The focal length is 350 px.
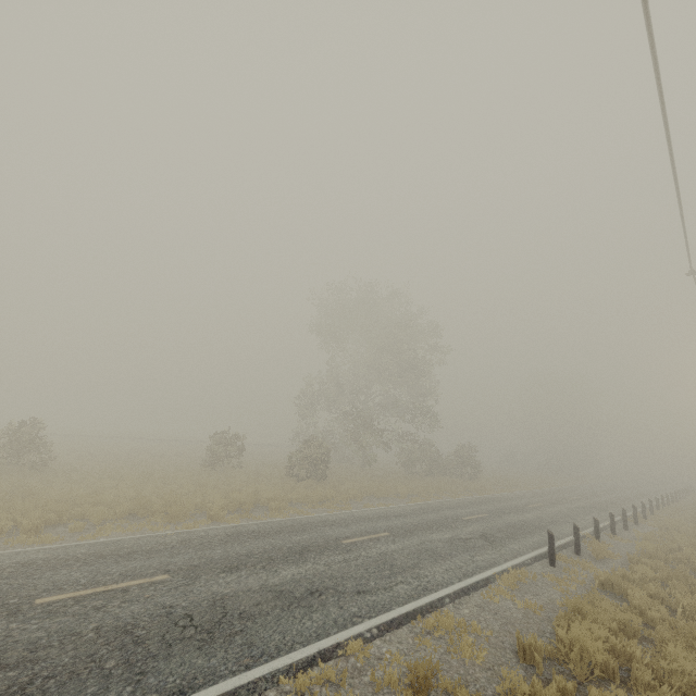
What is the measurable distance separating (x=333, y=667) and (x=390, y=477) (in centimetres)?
2334

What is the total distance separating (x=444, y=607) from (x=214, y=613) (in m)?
4.93

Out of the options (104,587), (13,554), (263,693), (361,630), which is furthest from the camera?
(13,554)

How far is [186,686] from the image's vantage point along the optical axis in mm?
4688

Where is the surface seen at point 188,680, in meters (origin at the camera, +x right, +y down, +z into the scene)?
(-2.20, 4.58, 4.80)

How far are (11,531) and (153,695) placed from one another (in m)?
9.54

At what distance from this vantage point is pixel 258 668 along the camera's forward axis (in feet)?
17.0

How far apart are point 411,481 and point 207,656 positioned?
2238 cm

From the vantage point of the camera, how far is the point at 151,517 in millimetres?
12984

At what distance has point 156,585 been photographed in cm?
716

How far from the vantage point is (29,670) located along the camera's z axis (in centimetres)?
464

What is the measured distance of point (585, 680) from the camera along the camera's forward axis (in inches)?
229

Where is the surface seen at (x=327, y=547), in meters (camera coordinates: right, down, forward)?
(-0.60, 5.95, 10.38)

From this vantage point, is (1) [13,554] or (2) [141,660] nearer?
(2) [141,660]

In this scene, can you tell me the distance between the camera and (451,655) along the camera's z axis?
608 cm

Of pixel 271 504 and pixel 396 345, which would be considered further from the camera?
pixel 396 345

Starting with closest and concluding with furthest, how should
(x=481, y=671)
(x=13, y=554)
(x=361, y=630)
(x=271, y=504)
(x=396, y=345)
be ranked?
(x=481, y=671) < (x=361, y=630) < (x=13, y=554) < (x=271, y=504) < (x=396, y=345)

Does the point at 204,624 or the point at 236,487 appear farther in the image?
the point at 236,487

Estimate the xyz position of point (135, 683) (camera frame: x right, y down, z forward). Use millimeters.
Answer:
(-2830, 4466, 4633)

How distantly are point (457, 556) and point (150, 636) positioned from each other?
8581 mm

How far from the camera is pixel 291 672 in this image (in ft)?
17.3

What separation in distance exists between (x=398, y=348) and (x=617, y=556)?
1926 centimetres
